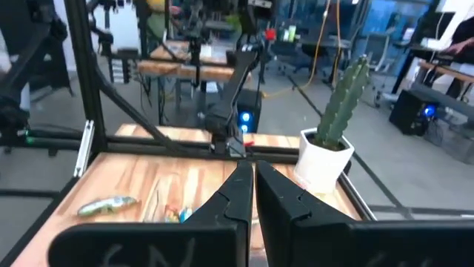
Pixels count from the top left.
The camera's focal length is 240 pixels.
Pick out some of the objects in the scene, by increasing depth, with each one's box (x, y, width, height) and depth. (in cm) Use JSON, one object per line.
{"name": "small blue object", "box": [179, 208, 14, 15], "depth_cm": 52.9}
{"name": "green cactus", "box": [313, 56, 56, 95], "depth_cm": 56.7}
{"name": "white plant pot", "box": [294, 128, 61, 66], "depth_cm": 64.0}
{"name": "wooden workbench", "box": [13, 125, 348, 142], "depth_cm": 64.0}
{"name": "wooden workbench", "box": [138, 41, 113, 41], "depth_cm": 164.2}
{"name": "wooden workbench", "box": [418, 61, 56, 22], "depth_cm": 293.9}
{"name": "small blue object", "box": [423, 105, 12, 12], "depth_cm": 296.0}
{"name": "black computer tower", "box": [389, 90, 49, 46], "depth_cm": 304.2}
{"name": "office chair", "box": [294, 26, 35, 47], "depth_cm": 449.8}
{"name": "office chair", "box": [364, 27, 31, 45], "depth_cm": 469.3}

